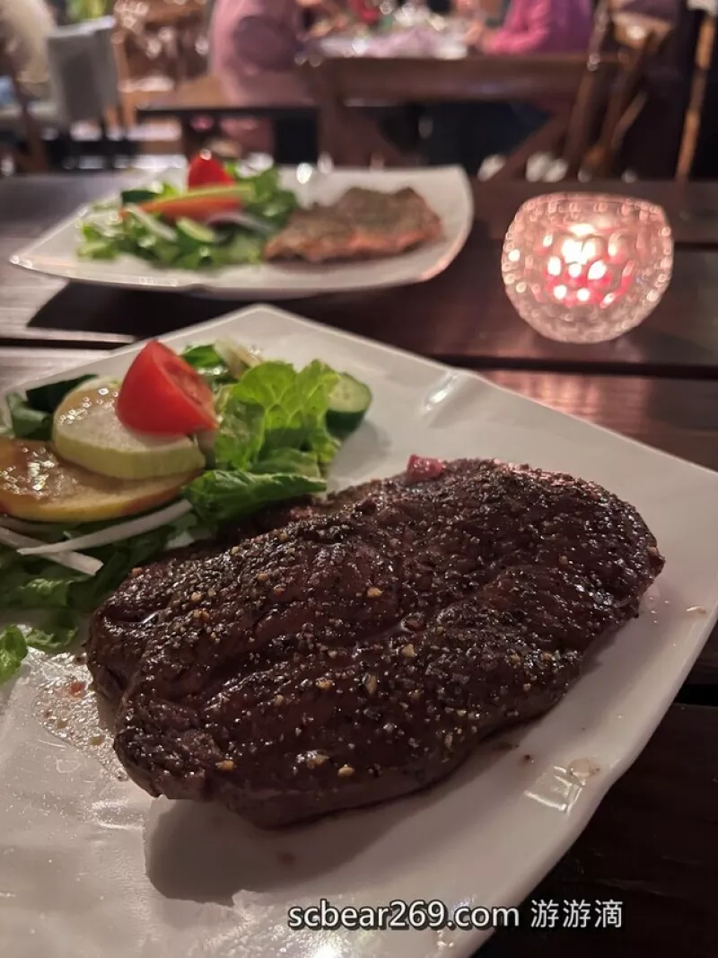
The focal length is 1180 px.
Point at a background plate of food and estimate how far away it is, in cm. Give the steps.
Location: (263, 231)
Endpoints: (14, 258), (470, 219)
Apparent size = sqrt((470 - 14)^2 + (258 - 219)^2) = 458 px
True size: about 26.5 cm
Depth = focal length * true size / apparent size = 1180 * 26.5 / 458 = 68.3 cm
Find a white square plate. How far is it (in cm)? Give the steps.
Location: (286, 274)
Endpoints: (14, 262), (470, 220)
Apparent size = sqrt((470 - 14)^2 + (262 - 220)^2) = 458 px
True size: about 25.6 cm
Depth = focal length * true size / apparent size = 1180 * 25.6 / 458 = 66.0 cm
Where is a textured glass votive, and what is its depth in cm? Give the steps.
Location: (587, 263)
Endpoints: (503, 275), (671, 252)
Apparent size = sqrt((671 - 503)^2 + (275 - 252)^2) = 170 px
True size: about 8.5 cm
Depth = focal length * true size / apparent size = 1180 * 8.5 / 170 = 59.0 cm
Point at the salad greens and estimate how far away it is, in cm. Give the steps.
Location: (190, 223)
Endpoints: (82, 238), (296, 205)
Apparent size = sqrt((296 - 82)^2 + (238 - 205)^2) = 217 px
True size: about 12.9 cm
Depth = focal length * true size / apparent size = 1180 * 12.9 / 217 = 70.1 cm
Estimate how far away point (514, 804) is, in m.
0.391
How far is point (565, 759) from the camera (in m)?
0.398
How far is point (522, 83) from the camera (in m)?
0.873
